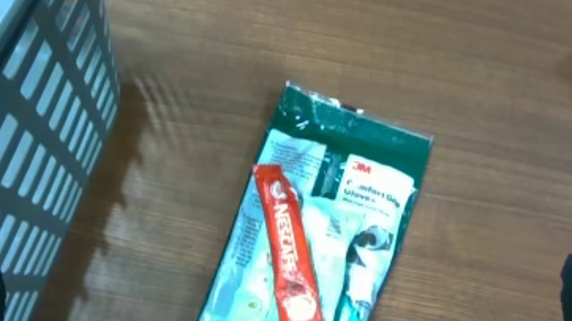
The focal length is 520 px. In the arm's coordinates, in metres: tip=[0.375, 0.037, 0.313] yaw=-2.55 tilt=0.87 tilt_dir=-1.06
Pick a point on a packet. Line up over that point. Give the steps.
Packet: at (351, 158)
Spot straight below the gripper: (253, 308)
Offset right in the picture ≈ 0.079 m
Offset up in the picture ≈ 0.118 m
Picture right, in the arm's axes = (cos(yaw), sin(yaw)) = (cos(-2.55), sin(-2.55)) = (-0.830, -0.558)
Picture up, in the arm's axes = (-sin(yaw), cos(yaw)) = (0.558, -0.830)
Move = offset right · picture right + offset up · picture up = 0.079 · (-0.830, -0.558) + 0.118 · (0.558, -0.830) = (0.000, -0.142) m
New position = tip + move = (0.375, 0.037) + (0.000, -0.142) = (0.375, -0.105) m
Length of the move = √(0.000² + (-0.142)²) = 0.142 m
Already lined up (within 0.02 m)? 0.142 ≥ 0.02, so no
